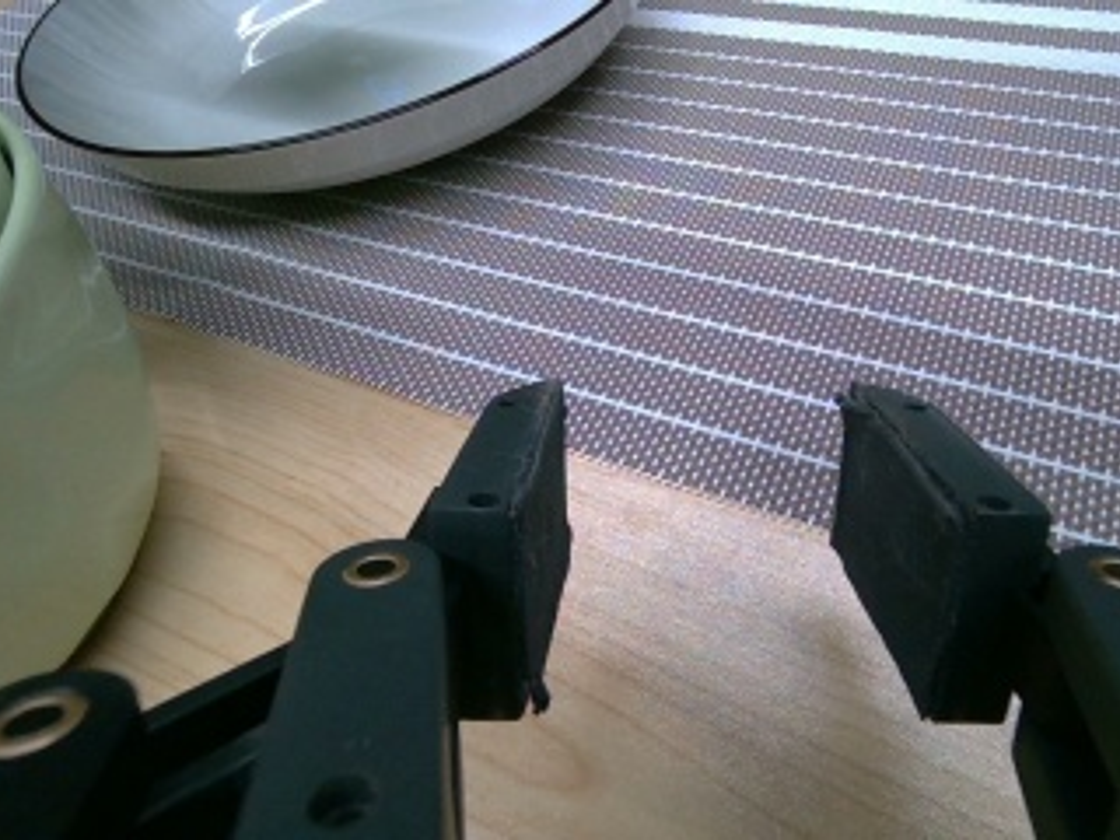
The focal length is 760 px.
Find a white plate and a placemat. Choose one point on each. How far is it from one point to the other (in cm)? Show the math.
White plate: at (229, 96), depth ≈ 23.1 cm
Placemat: at (946, 201), depth ≈ 17.2 cm
Difference across the image ≈ 20.1 cm
Depth difference = 23.1 - 17.2 = 5.9 cm
Straight-line distance = √(difference across the image² + depth difference²) = √(20.1² + 5.9²) = 20.9 cm
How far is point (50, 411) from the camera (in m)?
0.100
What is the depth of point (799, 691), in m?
0.112
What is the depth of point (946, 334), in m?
0.149
